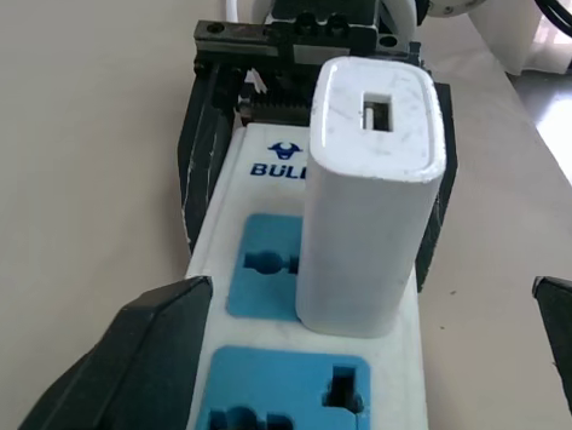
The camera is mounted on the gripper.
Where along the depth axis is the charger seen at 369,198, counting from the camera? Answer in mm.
It's 77mm away.

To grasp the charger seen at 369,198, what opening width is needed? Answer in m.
Probably around 0.02m.

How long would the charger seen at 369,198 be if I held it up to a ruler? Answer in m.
Maybe 0.06m.

